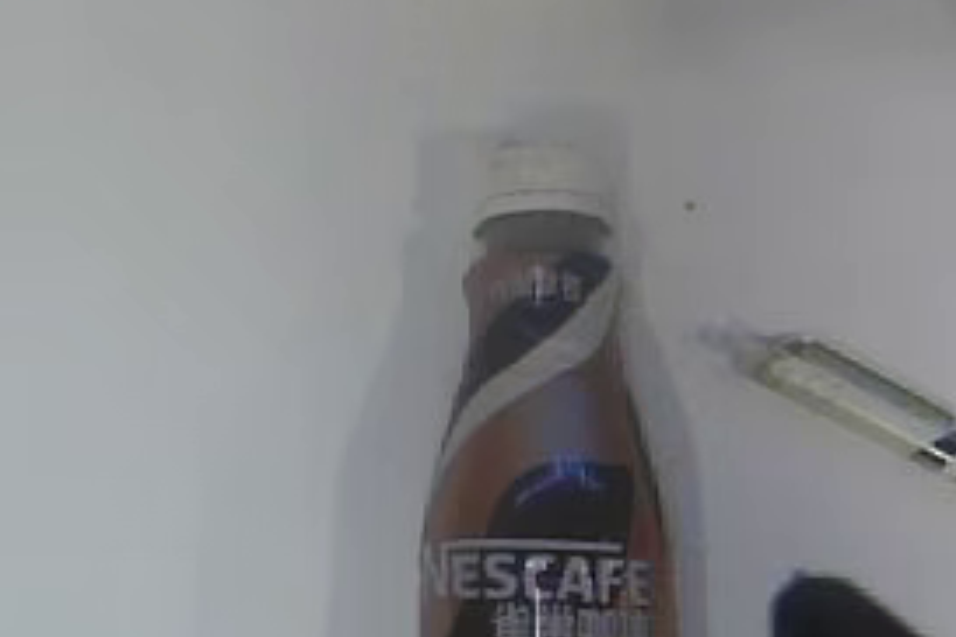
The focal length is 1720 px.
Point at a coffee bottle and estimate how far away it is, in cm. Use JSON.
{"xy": [562, 512], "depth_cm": 37.4}
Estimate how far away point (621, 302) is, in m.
0.438
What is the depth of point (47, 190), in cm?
44.6
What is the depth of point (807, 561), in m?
0.426
